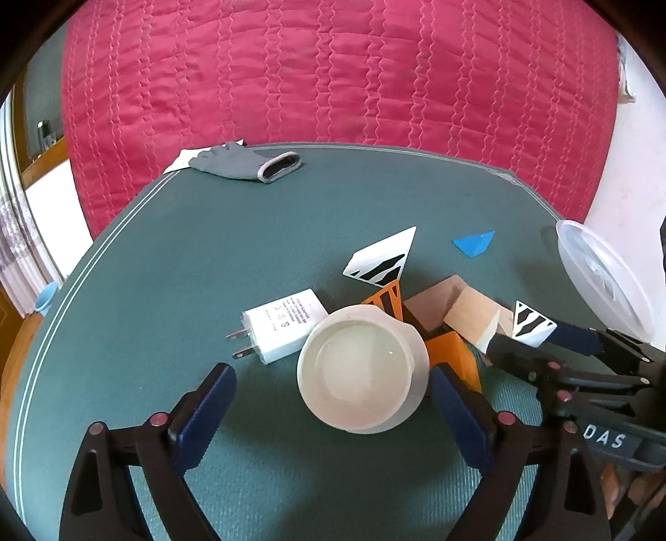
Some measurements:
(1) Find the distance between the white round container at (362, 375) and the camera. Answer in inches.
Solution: 4.2 inches
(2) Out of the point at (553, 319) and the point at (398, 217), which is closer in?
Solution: the point at (553, 319)
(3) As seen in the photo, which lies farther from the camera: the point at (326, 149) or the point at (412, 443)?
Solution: the point at (326, 149)
